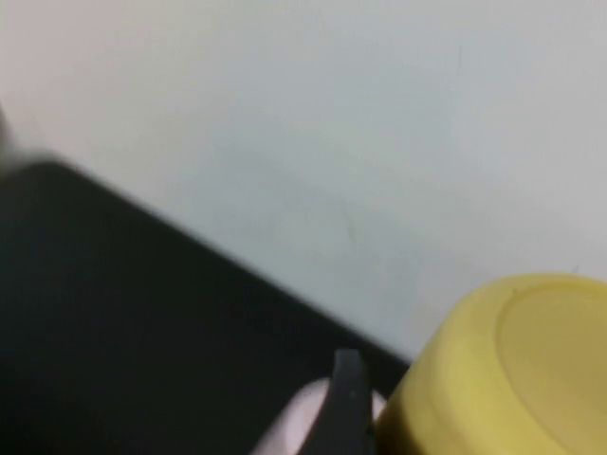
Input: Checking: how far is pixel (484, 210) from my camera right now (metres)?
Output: approx. 0.355 metres
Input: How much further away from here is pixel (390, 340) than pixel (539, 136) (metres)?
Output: approx. 0.162 metres
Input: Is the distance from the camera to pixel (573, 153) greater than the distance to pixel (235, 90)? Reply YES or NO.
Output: NO
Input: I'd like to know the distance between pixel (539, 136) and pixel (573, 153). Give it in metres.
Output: approx. 0.019 metres
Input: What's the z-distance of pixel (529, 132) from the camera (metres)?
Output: approx. 0.309 metres
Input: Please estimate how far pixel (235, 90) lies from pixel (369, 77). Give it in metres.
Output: approx. 0.114 metres
